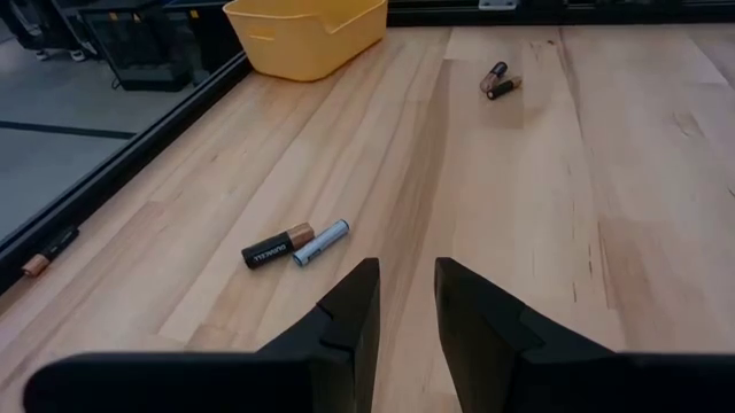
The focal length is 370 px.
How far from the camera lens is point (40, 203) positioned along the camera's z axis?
1.691 meters

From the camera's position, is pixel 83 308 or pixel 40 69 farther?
pixel 40 69

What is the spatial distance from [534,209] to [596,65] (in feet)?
0.829

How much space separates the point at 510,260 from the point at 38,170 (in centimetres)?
248.1

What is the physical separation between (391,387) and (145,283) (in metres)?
0.178

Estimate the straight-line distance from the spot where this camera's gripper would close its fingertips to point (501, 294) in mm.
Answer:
35

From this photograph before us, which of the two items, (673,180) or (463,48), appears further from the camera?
(463,48)

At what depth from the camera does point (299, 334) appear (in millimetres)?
62

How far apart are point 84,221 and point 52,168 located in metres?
2.153

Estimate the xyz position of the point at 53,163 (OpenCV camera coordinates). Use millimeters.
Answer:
(-1673, -246, 1945)

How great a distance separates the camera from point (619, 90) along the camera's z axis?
1.193 ft

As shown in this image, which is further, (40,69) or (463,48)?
(40,69)

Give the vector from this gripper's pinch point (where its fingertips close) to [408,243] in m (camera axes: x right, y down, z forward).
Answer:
(0.016, 0.004, 0.140)

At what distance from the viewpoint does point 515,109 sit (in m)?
0.357

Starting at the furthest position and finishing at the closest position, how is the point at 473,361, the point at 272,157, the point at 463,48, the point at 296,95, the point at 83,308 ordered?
the point at 463,48
the point at 296,95
the point at 272,157
the point at 83,308
the point at 473,361

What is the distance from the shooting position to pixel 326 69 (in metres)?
0.442

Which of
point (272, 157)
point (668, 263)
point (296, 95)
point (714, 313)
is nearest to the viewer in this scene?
point (714, 313)

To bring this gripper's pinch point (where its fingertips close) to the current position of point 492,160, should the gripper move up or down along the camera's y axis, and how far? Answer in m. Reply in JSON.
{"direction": "up", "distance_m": 0.060}

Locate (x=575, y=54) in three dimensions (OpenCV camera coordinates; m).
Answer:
(0.240, -0.181, 0.429)

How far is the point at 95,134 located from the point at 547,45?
2.475m

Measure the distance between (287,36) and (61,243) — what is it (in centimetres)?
28.8

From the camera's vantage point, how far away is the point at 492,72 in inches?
15.62

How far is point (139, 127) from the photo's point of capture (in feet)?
7.017

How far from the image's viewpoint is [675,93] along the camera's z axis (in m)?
0.350

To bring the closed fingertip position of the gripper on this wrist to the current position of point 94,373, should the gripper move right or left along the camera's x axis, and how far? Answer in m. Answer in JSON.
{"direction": "left", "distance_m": 0.036}

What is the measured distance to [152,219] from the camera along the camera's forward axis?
295mm

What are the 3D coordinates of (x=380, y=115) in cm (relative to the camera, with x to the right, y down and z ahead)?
(1.1, -9.5, 37.4)
